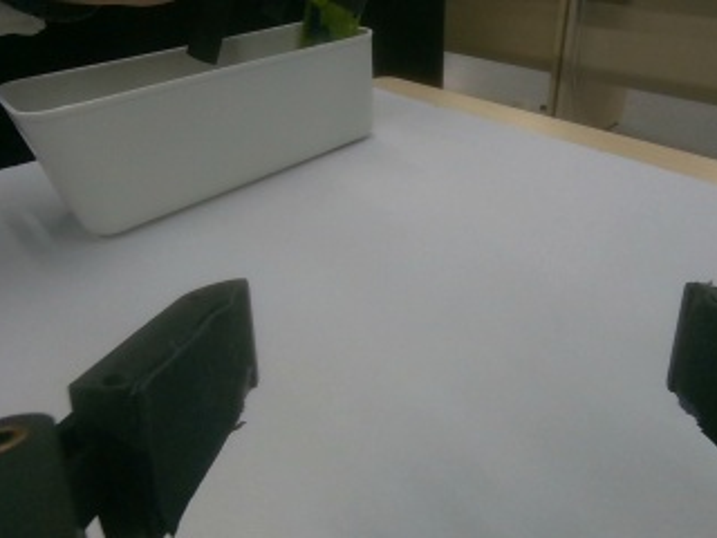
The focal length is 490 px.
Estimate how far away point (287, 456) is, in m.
0.208
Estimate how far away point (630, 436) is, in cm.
21.0
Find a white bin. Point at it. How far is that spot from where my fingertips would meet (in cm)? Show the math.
Where the fingertips would meet: pixel (454, 296), depth ≈ 11.2 cm
White bin: pixel (153, 128), depth ≈ 33.1 cm
Ahead = object depth - fingertip depth = 33.1 - 11.2 = 21.9 cm
Right of the fingertips ≈ -18.9 cm
Down from the fingertips ≈ -10.2 cm
Straight-line distance = √(ahead² + right² + down²) = √(21.9² + (-18.9)² + (-10.2)²) = 30.7 cm
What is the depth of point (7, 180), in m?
0.433
